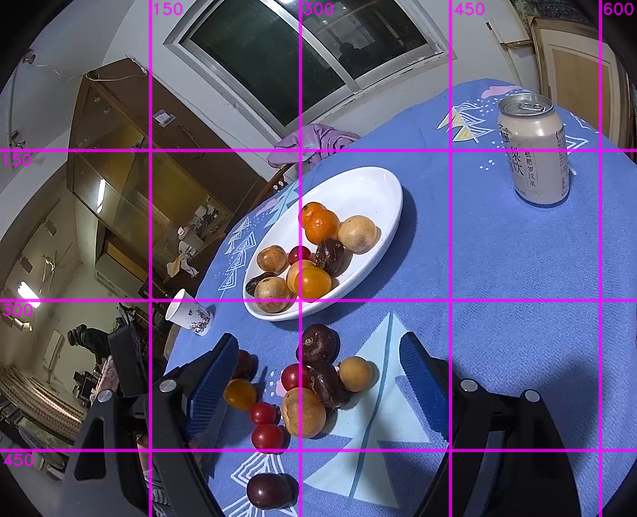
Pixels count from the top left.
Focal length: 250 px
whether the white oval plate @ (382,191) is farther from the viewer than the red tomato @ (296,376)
Yes.

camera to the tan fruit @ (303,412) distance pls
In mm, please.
Roughly 165mm.

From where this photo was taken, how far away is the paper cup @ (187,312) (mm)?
Roughly 412mm.

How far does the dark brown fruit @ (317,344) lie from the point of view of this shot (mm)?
Roughly 216mm.

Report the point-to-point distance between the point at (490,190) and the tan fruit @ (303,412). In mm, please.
Roughly 274mm.

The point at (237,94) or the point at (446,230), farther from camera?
The point at (237,94).

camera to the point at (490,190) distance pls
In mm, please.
Roughly 202mm.

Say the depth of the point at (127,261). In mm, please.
Roughly 3338mm.

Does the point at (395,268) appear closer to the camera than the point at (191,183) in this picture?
Yes.

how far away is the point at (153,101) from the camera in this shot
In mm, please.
Roughly 898mm.

